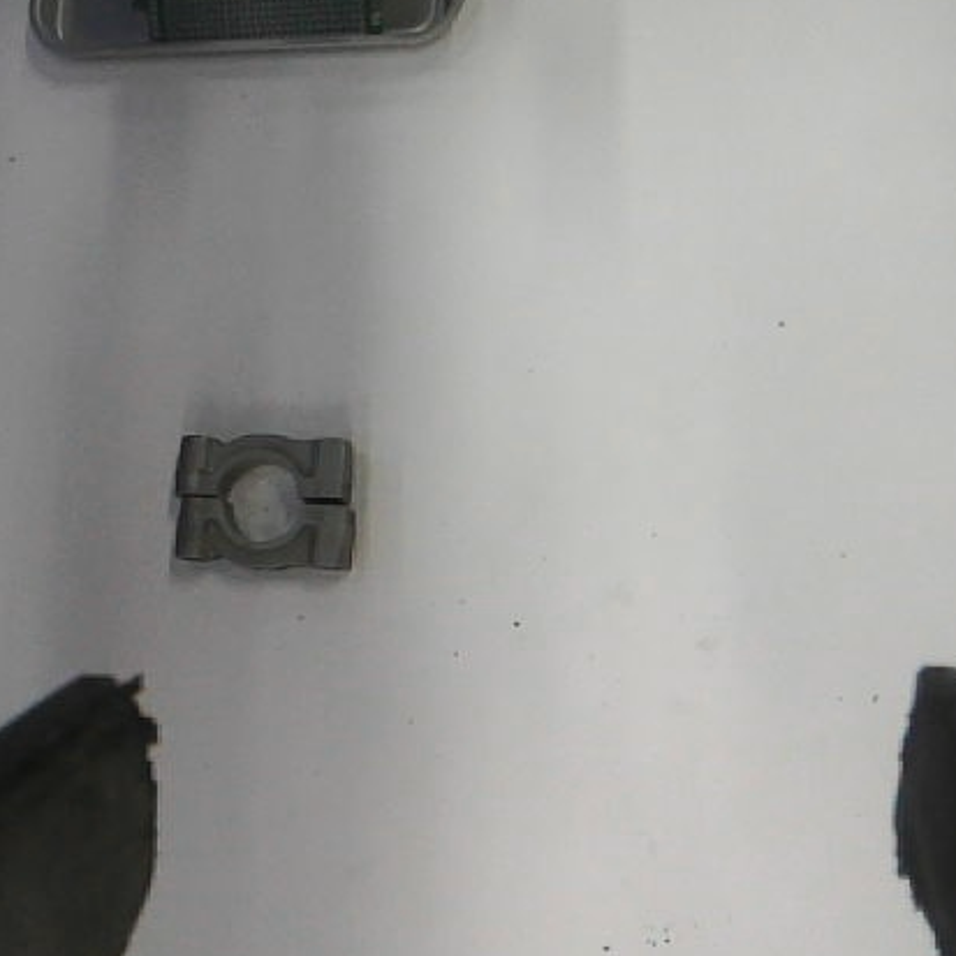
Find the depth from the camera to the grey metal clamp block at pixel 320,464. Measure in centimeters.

33.7 centimeters

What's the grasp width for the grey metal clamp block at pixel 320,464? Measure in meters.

0.050 meters

